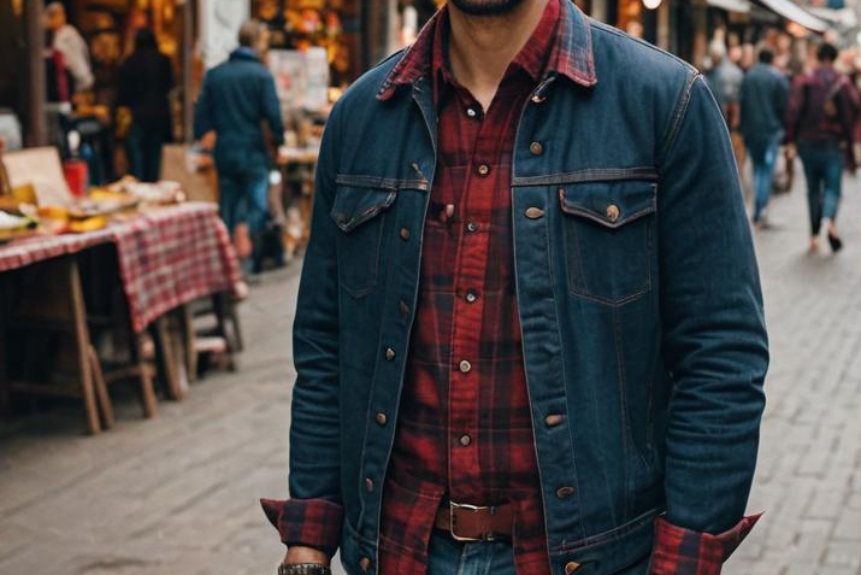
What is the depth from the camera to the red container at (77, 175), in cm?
873.4
